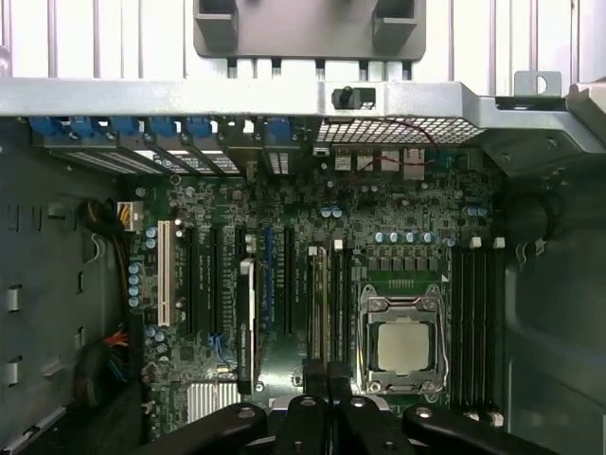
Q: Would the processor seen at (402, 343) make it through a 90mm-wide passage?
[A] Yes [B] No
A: [A] Yes
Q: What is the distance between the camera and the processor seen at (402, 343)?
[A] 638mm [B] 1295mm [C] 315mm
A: [C] 315mm
